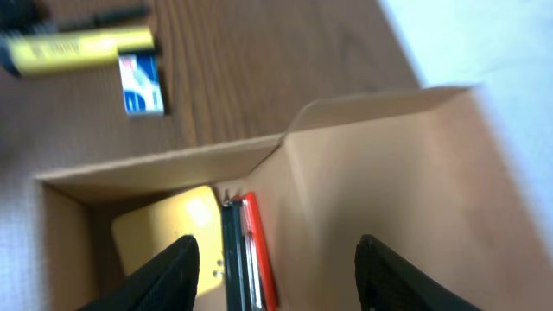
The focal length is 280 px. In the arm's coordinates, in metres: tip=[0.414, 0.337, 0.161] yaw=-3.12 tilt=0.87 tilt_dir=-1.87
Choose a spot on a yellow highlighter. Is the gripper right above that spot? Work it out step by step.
Yellow highlighter: pixel (41, 54)
Going straight down, the gripper lands at: (209, 262)
Error right in the picture ~ -0.152 m
Error up in the picture ~ 0.154 m
Picture right, in the arm's axes = (cos(yaw), sin(yaw)) = (cos(-3.12), sin(-3.12)) = (-1.000, -0.022)
Picture up, in the arm's axes = (-sin(yaw), cos(yaw)) = (0.022, -1.000)
Move = error right * picture right + error up * picture up = -0.152 * (-1.000, -0.022) + 0.154 * (0.022, -1.000) = (0.155, -0.151) m
Goal = tip + move = (0.414, 0.337) + (0.155, -0.151) = (0.569, 0.186) m
Distance to move = sqrt(0.155**2 + (-0.151)**2) = 0.216 m
Lined up (within 0.02 m)? 0.216 >= 0.02, so no
